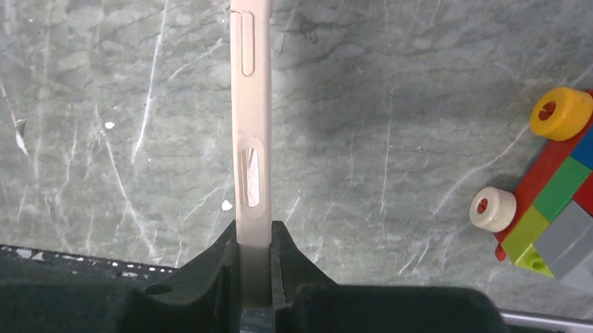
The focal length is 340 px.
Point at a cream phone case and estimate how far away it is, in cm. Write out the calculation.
Pixel: (245, 141)
Edge pixels: (233, 153), (270, 153)
Span in pixels = 270 - 233 = 37 px
Real span ≈ 1.2 cm
Depth = focal length * real span / span in pixels = 340 * 1.2 / 37 = 11.0 cm
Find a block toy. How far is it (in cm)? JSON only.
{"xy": [536, 218], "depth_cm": 18.5}
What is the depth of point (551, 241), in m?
0.171
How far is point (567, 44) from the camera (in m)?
0.177
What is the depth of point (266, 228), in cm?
11.1
